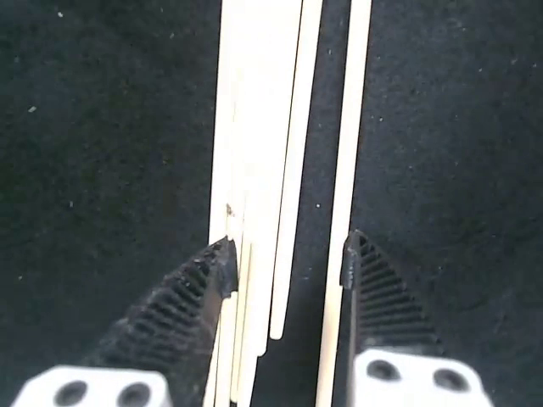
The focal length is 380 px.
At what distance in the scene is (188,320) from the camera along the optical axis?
9.4 cm

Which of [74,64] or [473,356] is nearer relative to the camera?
[74,64]

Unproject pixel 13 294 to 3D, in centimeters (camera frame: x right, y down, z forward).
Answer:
(-9.0, 3.4, 13.8)

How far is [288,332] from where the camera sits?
0.472 feet

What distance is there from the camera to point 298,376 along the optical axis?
14.9 cm

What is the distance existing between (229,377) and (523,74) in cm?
14.7

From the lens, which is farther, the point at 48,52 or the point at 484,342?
the point at 484,342

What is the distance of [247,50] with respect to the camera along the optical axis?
0.123 m

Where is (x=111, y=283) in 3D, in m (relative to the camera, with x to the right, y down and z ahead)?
(-0.055, 0.031, 0.138)

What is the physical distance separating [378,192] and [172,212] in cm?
7.3

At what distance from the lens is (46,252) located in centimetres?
13.5

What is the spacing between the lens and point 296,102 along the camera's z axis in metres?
0.125

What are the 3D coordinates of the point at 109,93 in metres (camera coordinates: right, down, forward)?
(-0.051, -0.034, 0.125)

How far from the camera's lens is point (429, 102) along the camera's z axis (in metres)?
0.130

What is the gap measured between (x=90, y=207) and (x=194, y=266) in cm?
4.9

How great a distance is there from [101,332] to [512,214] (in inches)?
6.14

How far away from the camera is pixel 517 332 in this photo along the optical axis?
0.151 m

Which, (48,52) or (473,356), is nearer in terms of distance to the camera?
(48,52)

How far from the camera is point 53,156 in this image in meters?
0.128

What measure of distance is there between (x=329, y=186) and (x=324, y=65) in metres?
0.040

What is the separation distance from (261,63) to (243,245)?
0.197 ft
